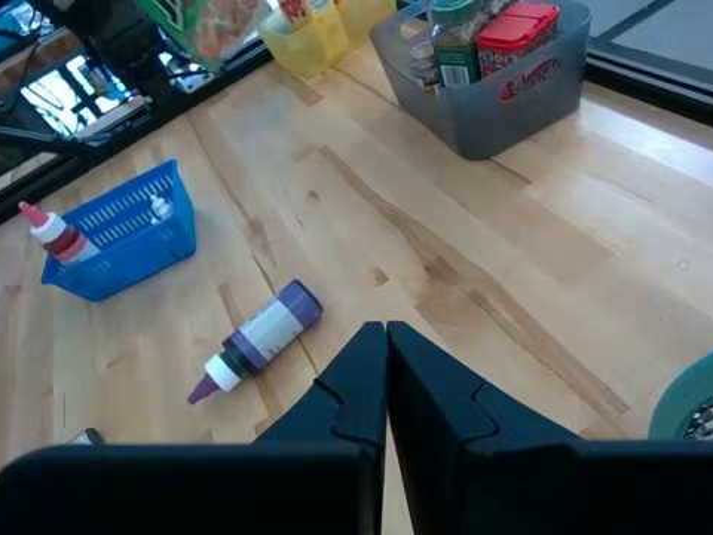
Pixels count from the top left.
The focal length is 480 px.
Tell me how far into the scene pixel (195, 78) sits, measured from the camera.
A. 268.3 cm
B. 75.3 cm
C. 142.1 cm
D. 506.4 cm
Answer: B.
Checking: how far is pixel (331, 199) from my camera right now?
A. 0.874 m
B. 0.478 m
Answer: B.
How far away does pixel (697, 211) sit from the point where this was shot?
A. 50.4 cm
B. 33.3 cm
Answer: B.
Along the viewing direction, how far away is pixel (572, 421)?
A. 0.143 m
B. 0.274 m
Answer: B.
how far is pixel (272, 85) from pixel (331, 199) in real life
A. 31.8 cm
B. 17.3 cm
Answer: A.
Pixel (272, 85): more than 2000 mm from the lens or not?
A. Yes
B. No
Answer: B.
